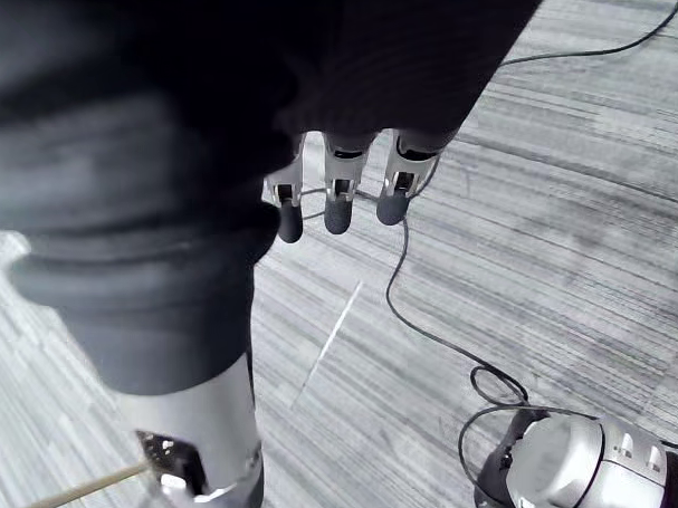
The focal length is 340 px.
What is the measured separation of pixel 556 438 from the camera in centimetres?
25.7

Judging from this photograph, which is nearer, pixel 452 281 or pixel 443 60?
pixel 443 60

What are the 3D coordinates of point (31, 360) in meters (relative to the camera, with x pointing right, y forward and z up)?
(-1.092, 1.136, -0.377)

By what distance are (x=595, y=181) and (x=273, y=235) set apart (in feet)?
2.190

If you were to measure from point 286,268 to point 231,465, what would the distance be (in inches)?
27.38

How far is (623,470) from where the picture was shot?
21.9 cm

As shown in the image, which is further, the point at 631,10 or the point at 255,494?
the point at 631,10

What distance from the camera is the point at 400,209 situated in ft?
0.547

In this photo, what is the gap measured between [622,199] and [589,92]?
19.4 centimetres

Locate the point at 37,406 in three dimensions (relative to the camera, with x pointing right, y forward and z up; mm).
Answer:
(-1027, 1081, -521)

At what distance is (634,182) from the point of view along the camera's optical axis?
541 millimetres

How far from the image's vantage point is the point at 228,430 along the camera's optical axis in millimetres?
60

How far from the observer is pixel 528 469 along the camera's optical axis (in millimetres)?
272

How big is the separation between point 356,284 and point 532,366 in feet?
1.068

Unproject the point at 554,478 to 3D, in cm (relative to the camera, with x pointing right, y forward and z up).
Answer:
(15.5, 24.2, -16.2)

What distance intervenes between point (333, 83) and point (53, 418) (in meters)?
1.457

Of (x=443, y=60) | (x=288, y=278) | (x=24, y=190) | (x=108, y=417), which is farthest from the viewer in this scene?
(x=108, y=417)

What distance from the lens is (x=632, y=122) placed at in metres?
0.559

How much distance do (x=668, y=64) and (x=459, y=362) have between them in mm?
585

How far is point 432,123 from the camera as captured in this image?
88mm

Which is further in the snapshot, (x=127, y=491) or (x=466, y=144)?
(x=127, y=491)

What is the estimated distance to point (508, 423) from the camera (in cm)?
53.9

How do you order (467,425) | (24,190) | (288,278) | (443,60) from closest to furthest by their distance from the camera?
(24,190), (443,60), (467,425), (288,278)
